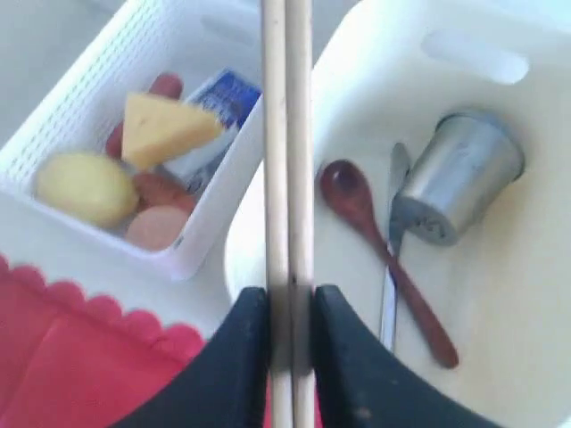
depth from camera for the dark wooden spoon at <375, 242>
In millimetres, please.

362 mm

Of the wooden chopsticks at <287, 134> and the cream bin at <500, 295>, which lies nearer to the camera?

The wooden chopsticks

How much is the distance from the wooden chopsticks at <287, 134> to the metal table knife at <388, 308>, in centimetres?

26.0 cm

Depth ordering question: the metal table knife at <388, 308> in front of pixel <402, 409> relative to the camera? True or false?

False

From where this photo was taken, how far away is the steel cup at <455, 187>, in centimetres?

32.6 cm

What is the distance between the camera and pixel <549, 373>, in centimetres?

24.9 cm

